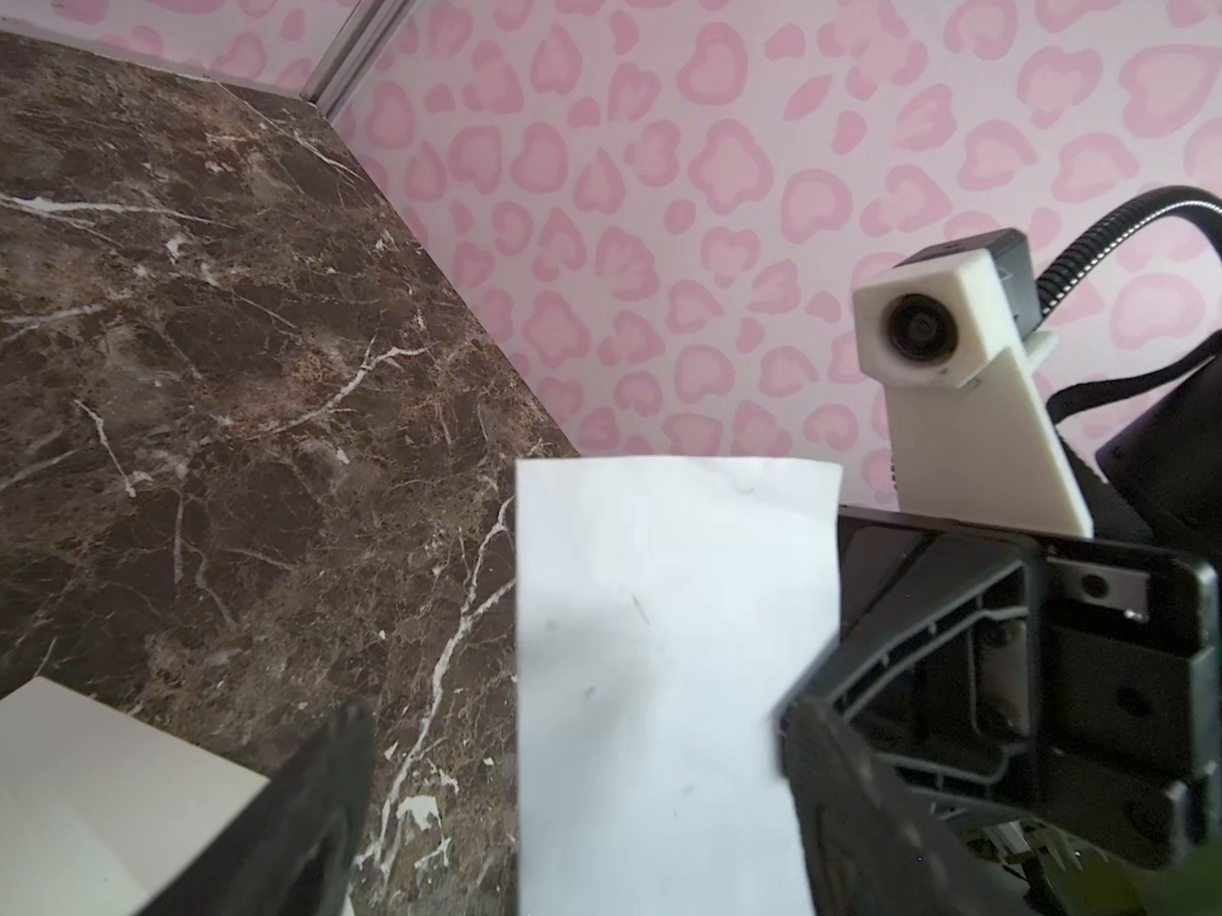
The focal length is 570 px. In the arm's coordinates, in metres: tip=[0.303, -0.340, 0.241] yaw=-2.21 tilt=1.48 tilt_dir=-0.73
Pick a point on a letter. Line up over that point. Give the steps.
Letter: at (668, 675)
Going straight down, the gripper lands at: (524, 763)
Error right in the image ≈ 0.020 m
Error up in the image ≈ 0.016 m
Image right, in the arm's axes = (cos(yaw), sin(yaw)) = (cos(-2.21), sin(-2.21)) = (-0.597, -0.803)
Image up, in the arm's axes = (-sin(yaw), cos(yaw)) = (0.803, -0.597)
Move = error right × image right + error up × image up = 0.020 × (-0.597, -0.803) + 0.016 × (0.803, -0.597) = (0.001, -0.026) m
Goal = tip + move = (0.303, -0.340) + (0.001, -0.026) = (0.304, -0.366) m
Length of the move = √(0.001² + (-0.026)²) = 0.026 m
Lined up before the move (within 0.02 m)? 0.026 ≥ 0.02, so no
